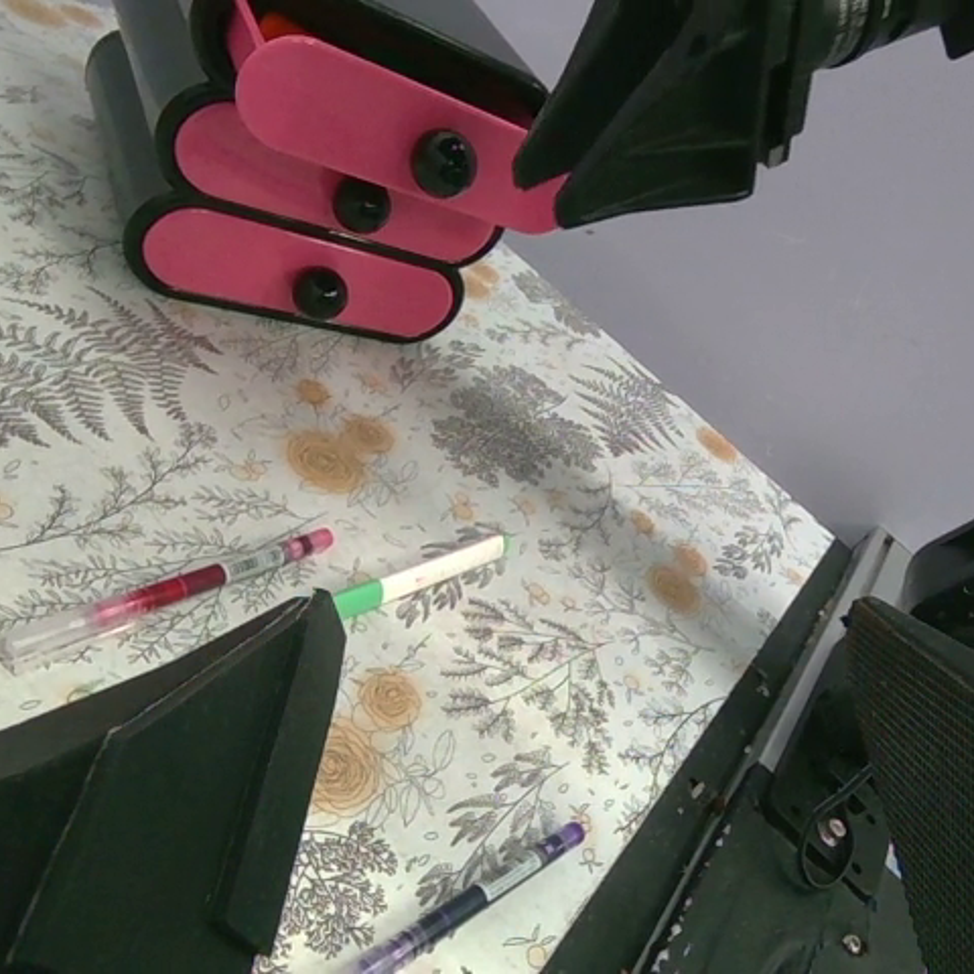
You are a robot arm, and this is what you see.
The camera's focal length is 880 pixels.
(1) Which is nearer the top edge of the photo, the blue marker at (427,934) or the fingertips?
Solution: the fingertips
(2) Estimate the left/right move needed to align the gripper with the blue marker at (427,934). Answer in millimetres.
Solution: left 57 millimetres
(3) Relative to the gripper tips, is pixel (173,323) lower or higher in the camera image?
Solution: higher
